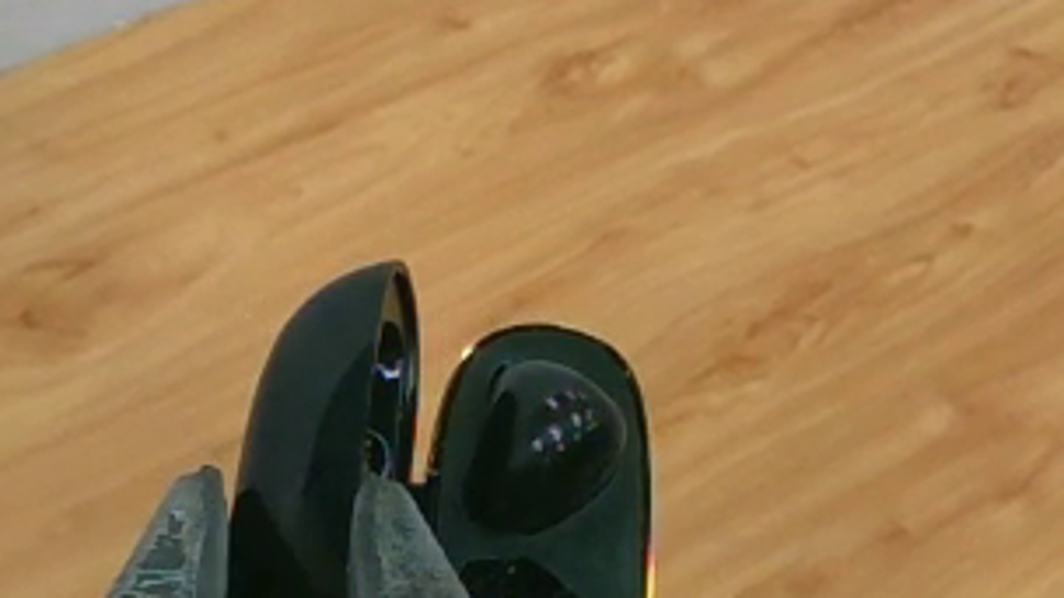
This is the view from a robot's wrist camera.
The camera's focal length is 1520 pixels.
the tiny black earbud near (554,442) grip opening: 1.3 cm
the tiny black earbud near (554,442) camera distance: 15.4 cm
